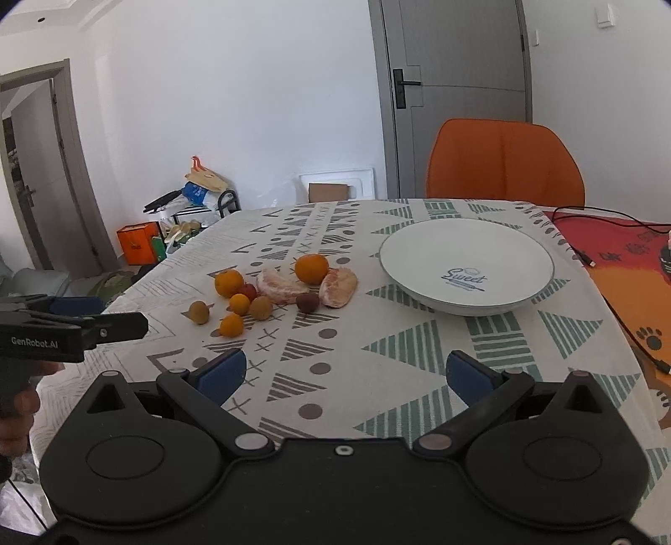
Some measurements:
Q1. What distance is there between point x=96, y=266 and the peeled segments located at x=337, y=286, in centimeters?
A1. About 296.0 cm.

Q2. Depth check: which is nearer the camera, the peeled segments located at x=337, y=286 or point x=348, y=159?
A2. Going with the peeled segments located at x=337, y=286.

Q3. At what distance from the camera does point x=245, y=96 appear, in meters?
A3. Its depth is about 1.600 m.

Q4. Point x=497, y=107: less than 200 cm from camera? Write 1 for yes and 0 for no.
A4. 1

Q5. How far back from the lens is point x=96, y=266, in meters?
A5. I'd say 2.223 m.

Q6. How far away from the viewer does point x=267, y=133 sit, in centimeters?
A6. 171.1 cm, roughly.

